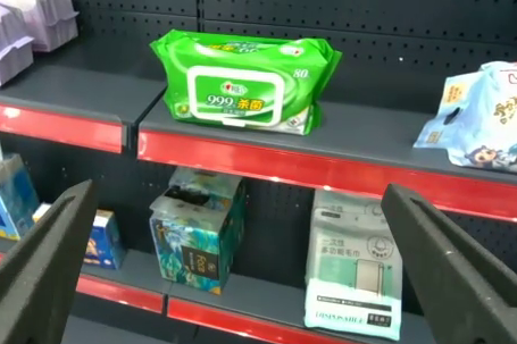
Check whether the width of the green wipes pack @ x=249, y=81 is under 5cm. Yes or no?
no
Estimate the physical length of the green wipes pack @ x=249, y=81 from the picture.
about 18.5cm
